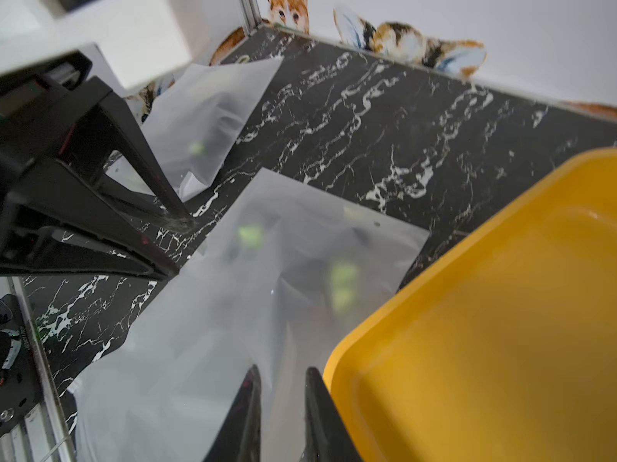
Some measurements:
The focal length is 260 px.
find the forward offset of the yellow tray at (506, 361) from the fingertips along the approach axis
About 100 millimetres.
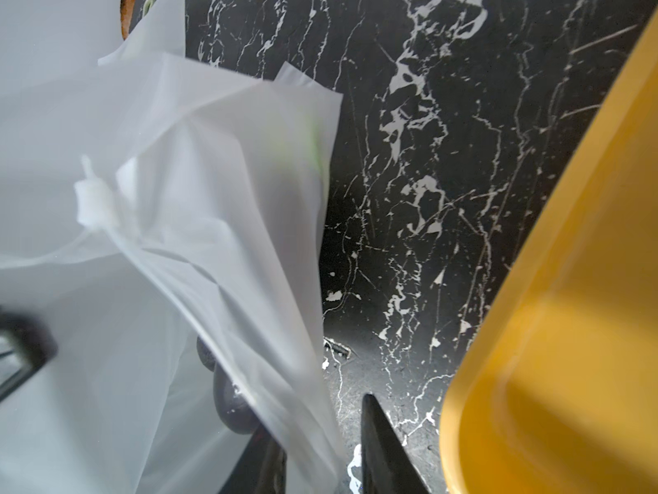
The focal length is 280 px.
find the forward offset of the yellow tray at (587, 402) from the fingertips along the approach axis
About 35 millimetres.
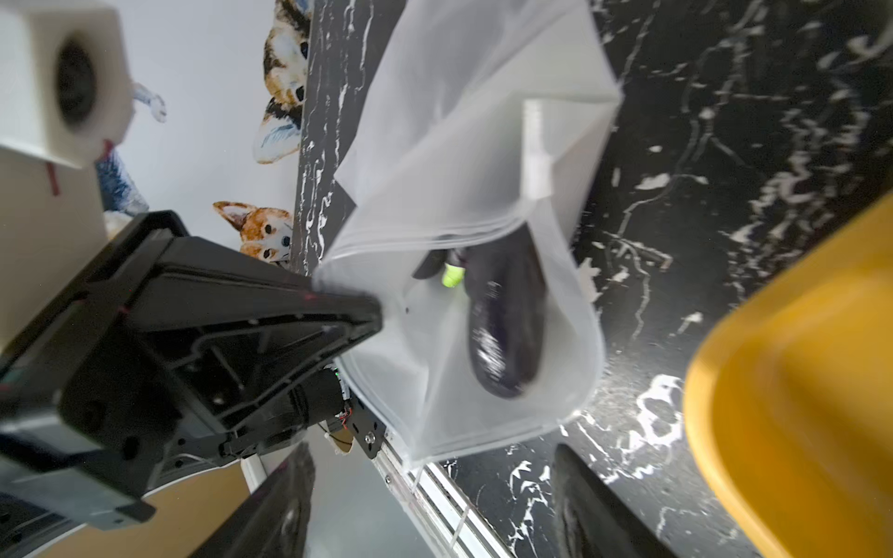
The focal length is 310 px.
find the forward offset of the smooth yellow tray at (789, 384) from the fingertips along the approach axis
About 51 millimetres.
